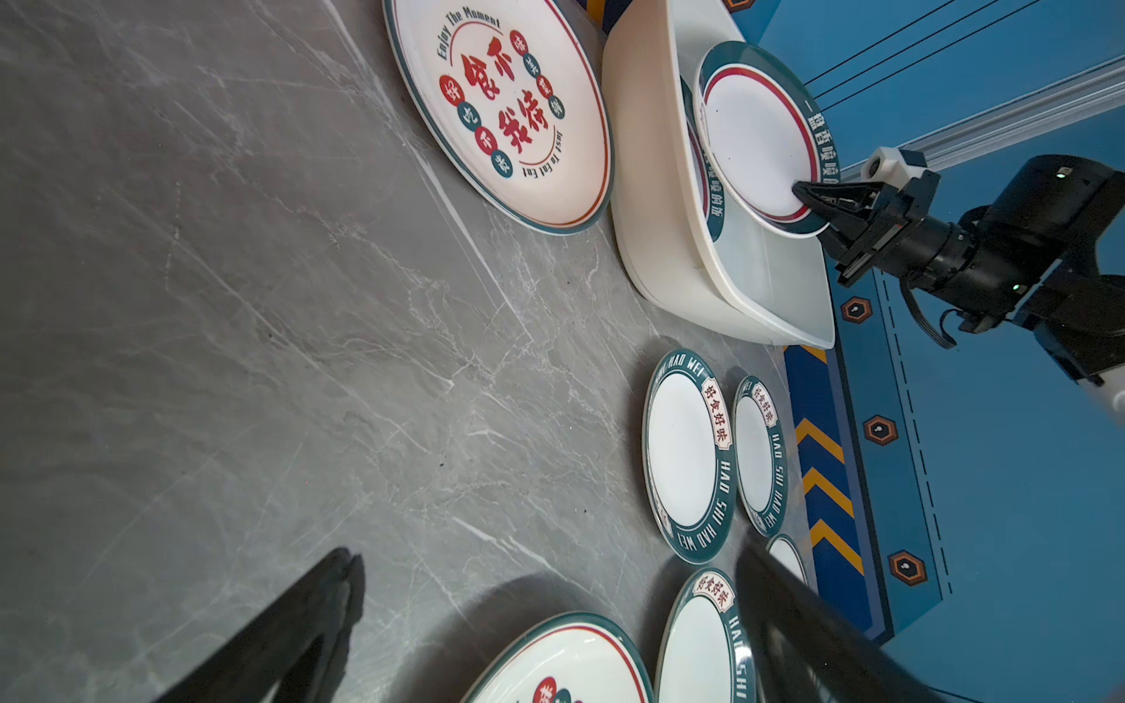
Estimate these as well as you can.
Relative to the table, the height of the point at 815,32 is 15.3 centimetres.
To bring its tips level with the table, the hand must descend 12.0 centimetres.
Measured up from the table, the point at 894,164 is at 19.4 centimetres.
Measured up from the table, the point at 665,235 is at 5.9 centimetres.
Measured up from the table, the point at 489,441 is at 0.0 centimetres.
